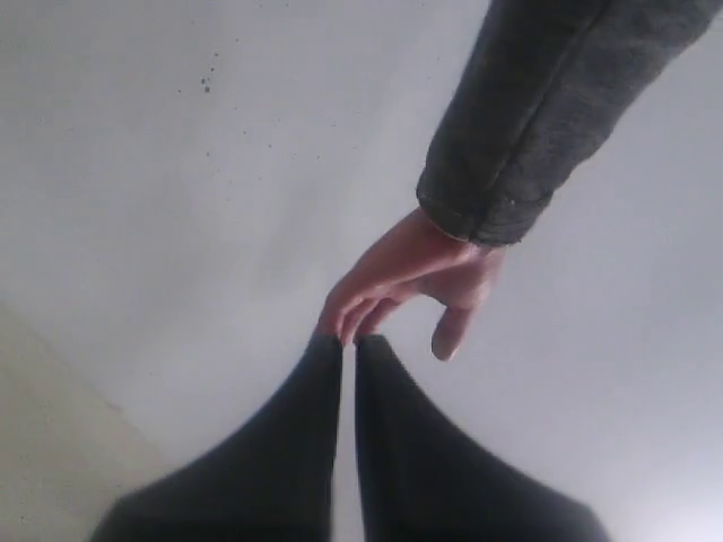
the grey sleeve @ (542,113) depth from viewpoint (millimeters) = 255
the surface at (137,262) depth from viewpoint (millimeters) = 634
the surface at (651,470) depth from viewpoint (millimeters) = 838
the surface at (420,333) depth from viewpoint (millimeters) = 664
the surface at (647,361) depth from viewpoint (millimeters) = 732
